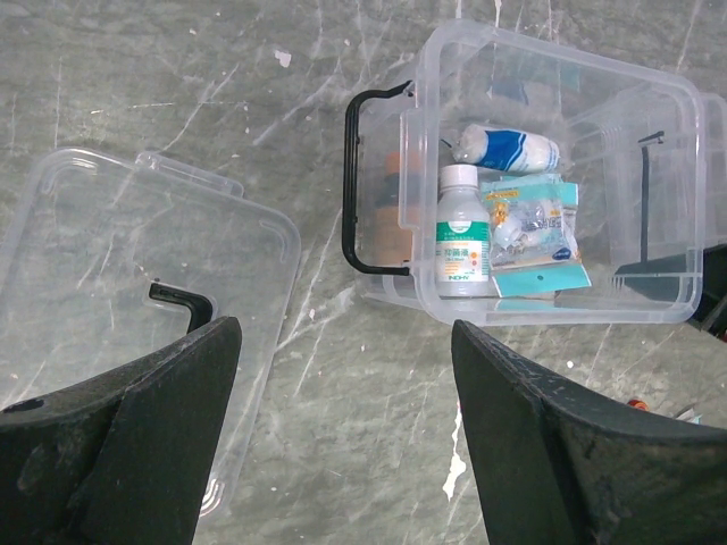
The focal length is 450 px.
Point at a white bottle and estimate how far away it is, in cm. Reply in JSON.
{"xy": [462, 218], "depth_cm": 32.5}
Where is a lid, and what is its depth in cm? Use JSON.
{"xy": [105, 226], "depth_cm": 28.5}
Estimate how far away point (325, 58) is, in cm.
33.6
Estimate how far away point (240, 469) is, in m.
0.314
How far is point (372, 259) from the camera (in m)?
0.348
